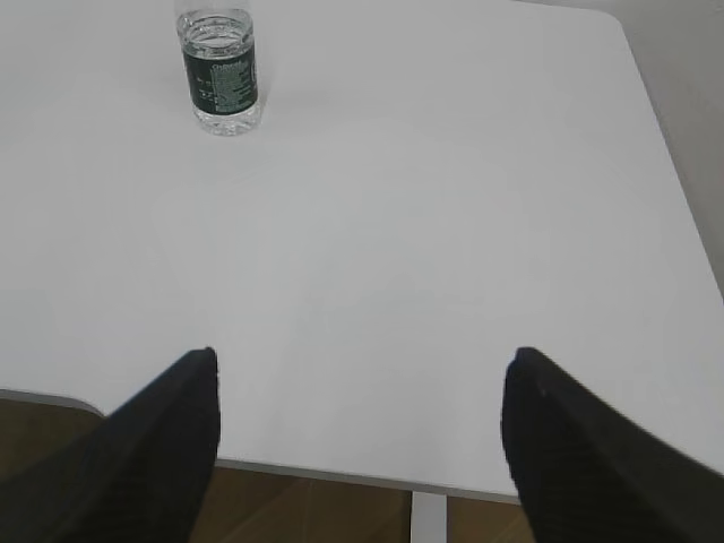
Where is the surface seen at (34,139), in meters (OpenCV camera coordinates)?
(-0.282, -0.095, 0.478)

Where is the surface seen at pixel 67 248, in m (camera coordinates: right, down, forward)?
(-0.218, -0.002, 0.411)

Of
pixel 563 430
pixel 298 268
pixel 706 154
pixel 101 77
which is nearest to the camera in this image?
pixel 563 430

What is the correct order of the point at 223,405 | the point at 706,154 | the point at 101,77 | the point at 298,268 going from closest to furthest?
1. the point at 223,405
2. the point at 298,268
3. the point at 101,77
4. the point at 706,154

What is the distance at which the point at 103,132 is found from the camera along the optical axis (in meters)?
0.491

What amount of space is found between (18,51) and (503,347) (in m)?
0.533

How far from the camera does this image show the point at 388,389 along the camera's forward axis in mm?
361

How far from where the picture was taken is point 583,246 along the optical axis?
0.452 metres

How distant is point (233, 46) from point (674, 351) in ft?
1.318

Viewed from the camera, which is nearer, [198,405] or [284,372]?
[198,405]

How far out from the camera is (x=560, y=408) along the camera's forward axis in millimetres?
92

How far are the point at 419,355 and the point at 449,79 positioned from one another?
1.077ft

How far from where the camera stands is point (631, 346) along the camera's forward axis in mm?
397

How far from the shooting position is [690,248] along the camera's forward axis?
0.462 metres

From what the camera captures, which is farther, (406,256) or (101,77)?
(101,77)

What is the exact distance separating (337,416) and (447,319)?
0.106 metres

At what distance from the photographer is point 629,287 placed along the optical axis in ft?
1.410

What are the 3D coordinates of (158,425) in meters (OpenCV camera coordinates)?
(-0.032, 0.027, 0.086)

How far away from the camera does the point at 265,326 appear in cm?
38.2

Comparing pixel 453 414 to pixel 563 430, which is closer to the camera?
pixel 563 430

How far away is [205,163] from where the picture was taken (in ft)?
1.577

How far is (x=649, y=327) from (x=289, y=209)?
289 mm

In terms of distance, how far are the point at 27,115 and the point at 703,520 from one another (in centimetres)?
56.8
